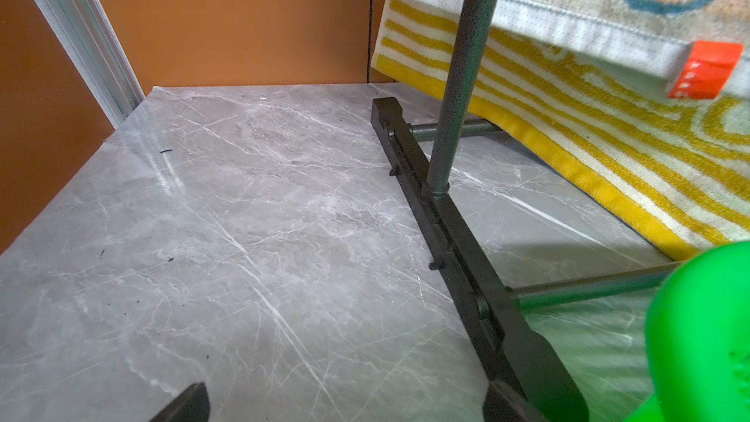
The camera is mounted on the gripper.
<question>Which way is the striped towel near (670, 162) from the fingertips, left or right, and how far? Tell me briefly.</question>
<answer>Close to 0.244 m to the right.</answer>
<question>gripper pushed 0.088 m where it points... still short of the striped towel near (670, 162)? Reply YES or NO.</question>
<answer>YES</answer>
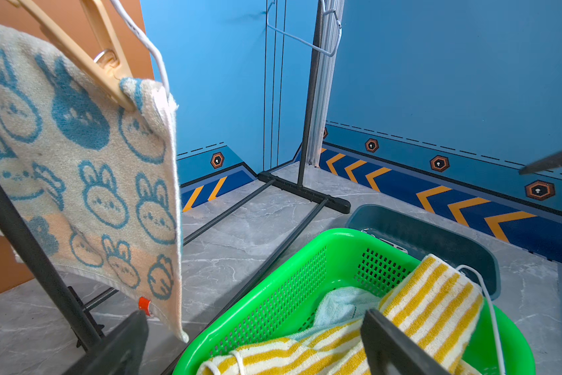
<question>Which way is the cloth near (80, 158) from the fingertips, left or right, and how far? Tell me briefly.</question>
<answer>Close to 0.151 m to the left.</answer>
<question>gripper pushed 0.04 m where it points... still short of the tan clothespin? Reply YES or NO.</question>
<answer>YES</answer>
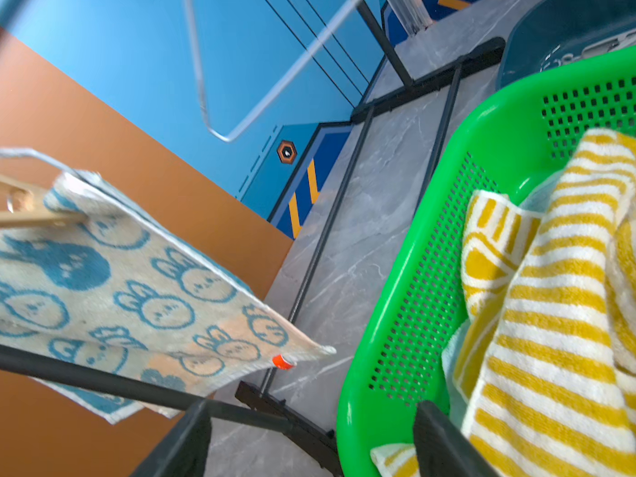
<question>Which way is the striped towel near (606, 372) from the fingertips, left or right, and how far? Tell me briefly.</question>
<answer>Close to 0.132 m to the right.</answer>
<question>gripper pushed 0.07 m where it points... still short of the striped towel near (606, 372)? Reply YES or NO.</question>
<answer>NO</answer>
